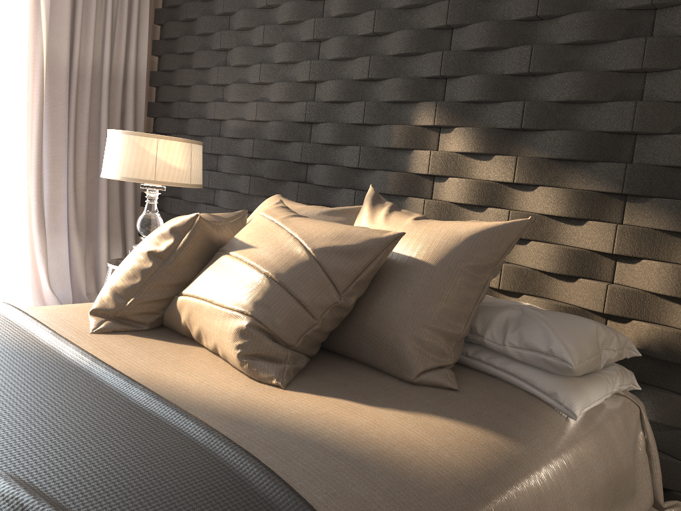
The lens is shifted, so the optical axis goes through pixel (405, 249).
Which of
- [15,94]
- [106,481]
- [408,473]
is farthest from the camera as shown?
[15,94]

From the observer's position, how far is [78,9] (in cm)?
350

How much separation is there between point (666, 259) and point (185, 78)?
117 inches

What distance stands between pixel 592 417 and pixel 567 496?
1.09 feet

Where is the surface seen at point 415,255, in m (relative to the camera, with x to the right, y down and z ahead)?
(0.03, 0.02, 1.64)

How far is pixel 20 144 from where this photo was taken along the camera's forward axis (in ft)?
10.8

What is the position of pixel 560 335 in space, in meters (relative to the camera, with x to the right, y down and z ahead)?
(0.43, 0.24, 1.62)

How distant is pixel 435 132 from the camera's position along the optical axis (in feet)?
7.96

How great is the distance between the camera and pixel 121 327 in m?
1.70

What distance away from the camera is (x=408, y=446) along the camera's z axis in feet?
3.93

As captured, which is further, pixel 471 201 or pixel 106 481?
pixel 471 201

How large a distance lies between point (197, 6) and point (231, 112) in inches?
30.0

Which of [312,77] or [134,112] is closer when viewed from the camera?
[312,77]

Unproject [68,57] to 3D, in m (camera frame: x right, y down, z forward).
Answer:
(-1.99, -1.14, 3.46)

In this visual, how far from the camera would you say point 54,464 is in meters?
0.92

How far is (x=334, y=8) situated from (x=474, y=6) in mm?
795

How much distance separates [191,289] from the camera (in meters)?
1.63

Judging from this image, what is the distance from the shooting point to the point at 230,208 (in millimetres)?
3284

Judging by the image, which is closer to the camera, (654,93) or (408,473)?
(408,473)

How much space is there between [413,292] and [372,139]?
4.05 feet

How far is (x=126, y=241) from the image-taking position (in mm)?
3888

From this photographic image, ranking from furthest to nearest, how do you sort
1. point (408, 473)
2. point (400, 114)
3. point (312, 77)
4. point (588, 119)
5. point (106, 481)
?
point (312, 77)
point (400, 114)
point (588, 119)
point (408, 473)
point (106, 481)

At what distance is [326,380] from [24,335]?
79 cm
